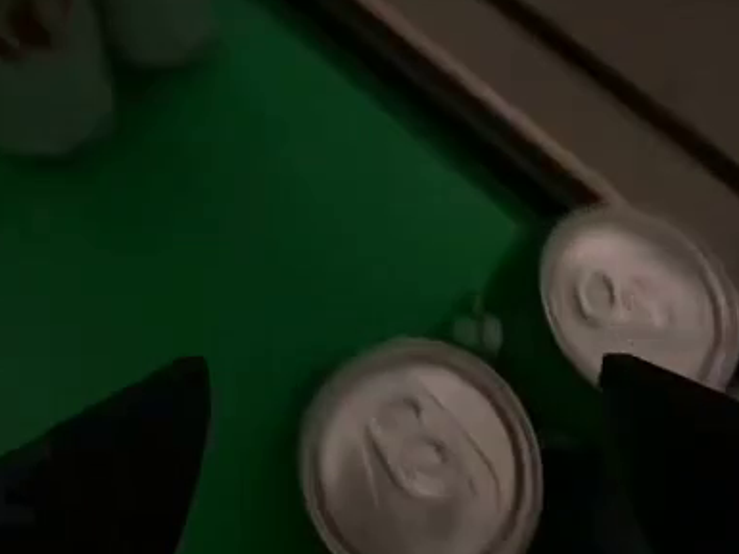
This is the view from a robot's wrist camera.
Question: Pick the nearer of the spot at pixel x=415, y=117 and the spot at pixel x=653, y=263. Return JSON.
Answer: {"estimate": "spot at pixel x=653, y=263"}

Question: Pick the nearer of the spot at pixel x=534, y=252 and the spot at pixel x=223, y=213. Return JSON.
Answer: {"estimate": "spot at pixel x=534, y=252"}

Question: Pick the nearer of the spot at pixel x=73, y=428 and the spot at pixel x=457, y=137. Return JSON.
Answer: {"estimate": "spot at pixel x=73, y=428"}

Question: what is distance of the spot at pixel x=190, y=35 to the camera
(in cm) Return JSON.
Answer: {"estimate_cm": 29.0}

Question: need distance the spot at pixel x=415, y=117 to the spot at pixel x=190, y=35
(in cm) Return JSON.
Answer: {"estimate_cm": 11.7}

